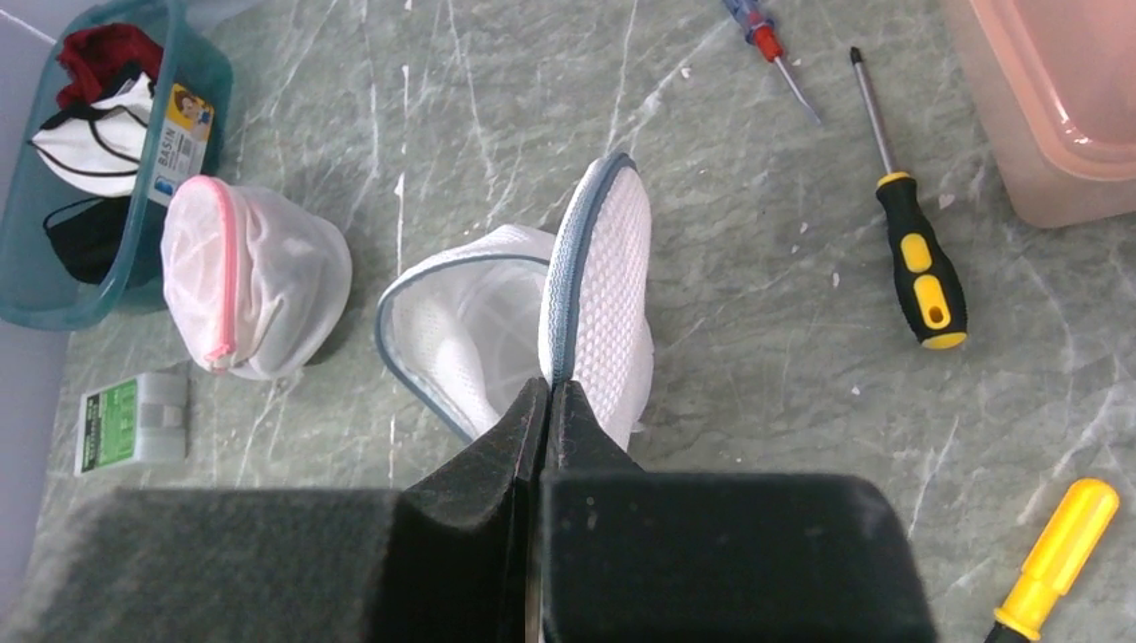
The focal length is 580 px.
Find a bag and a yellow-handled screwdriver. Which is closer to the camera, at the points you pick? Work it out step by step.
Bag: pixel (253, 255), depth ≈ 42.9 cm
Yellow-handled screwdriver: pixel (1091, 503), depth ≈ 27.1 cm
Depths: 27.1 < 42.9
Closer: yellow-handled screwdriver
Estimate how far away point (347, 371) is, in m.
0.498
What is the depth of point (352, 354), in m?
0.499
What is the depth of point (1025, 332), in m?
0.307
